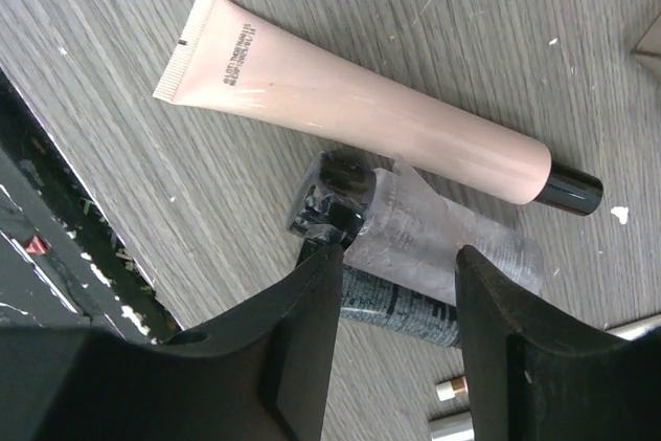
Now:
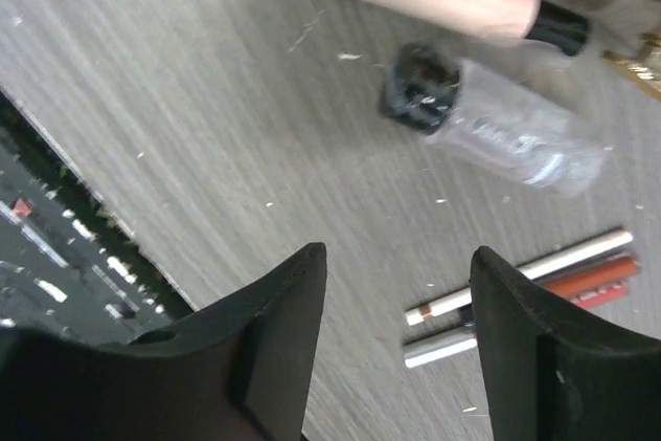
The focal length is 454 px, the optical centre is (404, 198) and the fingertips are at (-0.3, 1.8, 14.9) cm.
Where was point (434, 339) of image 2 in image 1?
[464, 417]
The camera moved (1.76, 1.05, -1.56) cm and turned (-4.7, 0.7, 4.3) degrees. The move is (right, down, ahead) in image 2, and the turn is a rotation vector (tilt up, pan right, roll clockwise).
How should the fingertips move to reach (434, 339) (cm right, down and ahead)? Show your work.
Same point in image 1: (464, 417)
Lens distortion: small
Without the rotation = (464, 417) rotated by (4.7, -0.7, -4.3) degrees = (471, 368)
Parallax in x = 471 - 434 = 37 px
Pixels from centre = 471 - 404 = 67 px
Depth = (focal length × move right - pixels from centre × move ahead) / parallax = (454 × 1.76 - 67 × (-1.56)) / 37 = (799.04 - (-104.52)) / 37 = 903.56 / 37 = 24.4 cm
Right of the camera = (x - centre x) × depth / focal length = (434 - 404) × 24.4 / 454 = 1.6 cm
Down from the camera = (y - centre y) × depth / focal length = (339 - 198) × 24.4 / 454 = 7.6 cm
Offset = (right, down, depth) - fingertips = (1.6, 7.6, 24.4) - (-0.3, 1.8, 14.9) = (1.9, 5.8, 9.5) cm
Would closing now pinch that exact spot? no
